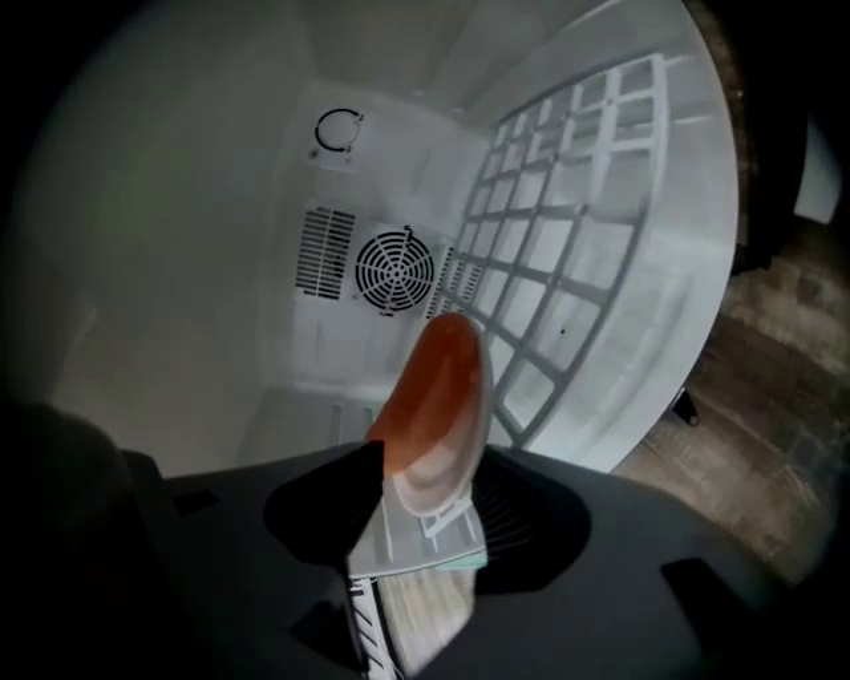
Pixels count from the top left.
### Does the round fan grille measure less than 4.4 centimeters from side to side?
No.

### What's the camera depth reading for the round fan grille? Answer in a sentence.
The round fan grille sits about 19.0 centimeters away.

